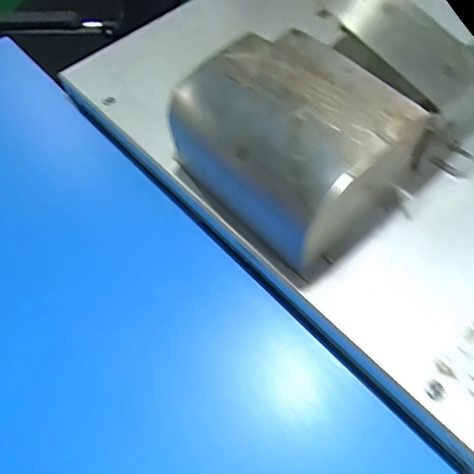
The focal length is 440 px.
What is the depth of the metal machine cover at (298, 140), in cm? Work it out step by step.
Endpoints: (209, 59), (383, 219)
Real size ≈ 23.5 cm
Size in pixels = sqrt((383 - 209)^2 + (219 - 59)^2) = 236 px
Distance = focal length * real size / size in pixels = 440 * 23.5 / 236 = 43.8 cm
